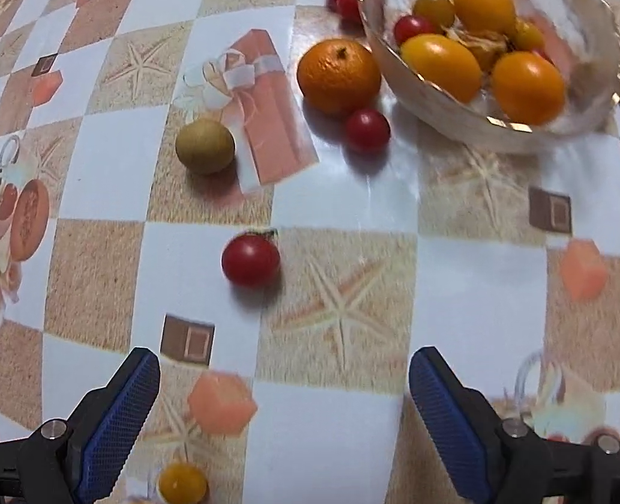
Taking depth into account, what's the distance between the table located at 328,422 and point 233,350? Reply in plain English. Straight-line distance, the table located at 328,422 to point 233,350: 0.051m.
Taking depth into account, what's the distance between point 200,432 and point 89,399? Reply in plain English. Straight-line distance, point 200,432 to point 89,399: 0.085m.
Taking depth into account, what's the distance between point 335,20 and point 88,357? Reply in plain English. Straight-line distance, point 335,20 to point 88,357: 0.226m.
Taking depth into account, what's the distance between point 63,267 and point 499,5? Reply in plain English. Straight-line distance, point 63,267 to point 499,5: 0.267m.
